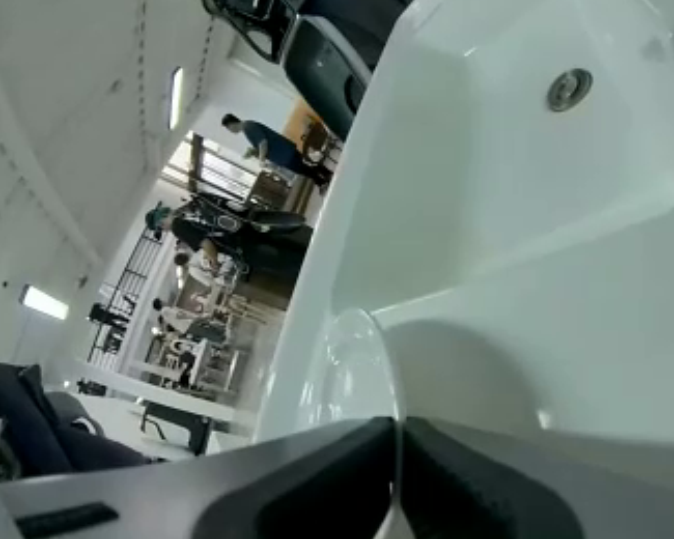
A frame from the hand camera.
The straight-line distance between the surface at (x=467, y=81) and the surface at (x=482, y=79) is 4.0 cm.
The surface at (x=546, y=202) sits 27.2 cm from the camera.
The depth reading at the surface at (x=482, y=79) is 44.1 cm.
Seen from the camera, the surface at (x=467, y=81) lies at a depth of 47.7 cm.
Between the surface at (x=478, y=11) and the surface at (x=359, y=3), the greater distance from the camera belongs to the surface at (x=359, y=3).
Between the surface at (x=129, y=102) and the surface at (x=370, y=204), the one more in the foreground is the surface at (x=370, y=204).
